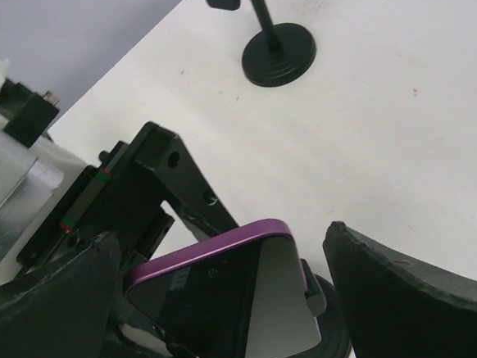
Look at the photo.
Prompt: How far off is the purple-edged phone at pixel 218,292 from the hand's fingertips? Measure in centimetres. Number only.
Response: 2.9

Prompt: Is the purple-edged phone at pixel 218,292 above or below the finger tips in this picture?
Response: below

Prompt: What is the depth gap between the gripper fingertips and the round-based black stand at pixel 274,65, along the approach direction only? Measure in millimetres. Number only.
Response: 384

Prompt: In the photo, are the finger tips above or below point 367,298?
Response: above

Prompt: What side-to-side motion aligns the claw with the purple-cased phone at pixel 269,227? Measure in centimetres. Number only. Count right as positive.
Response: 2.0

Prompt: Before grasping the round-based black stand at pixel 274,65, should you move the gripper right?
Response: yes

